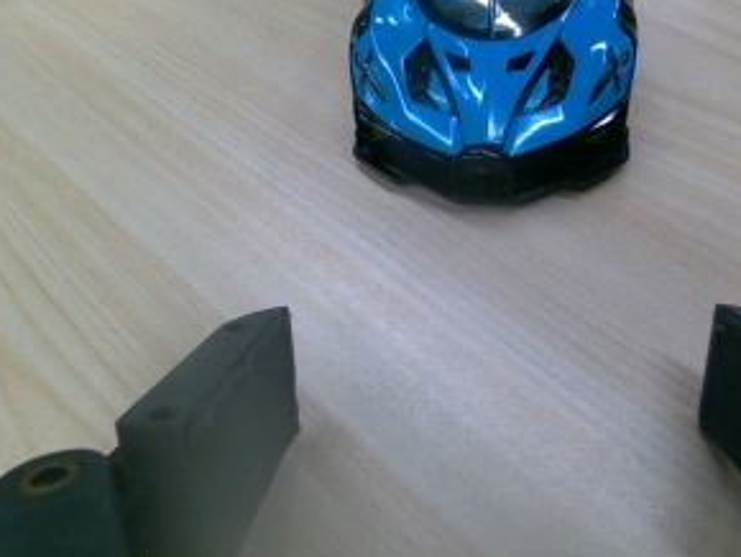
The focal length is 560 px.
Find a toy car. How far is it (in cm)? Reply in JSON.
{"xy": [494, 85], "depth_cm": 12.3}
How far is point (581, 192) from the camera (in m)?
0.131
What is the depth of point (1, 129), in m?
0.159
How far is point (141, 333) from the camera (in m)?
0.120
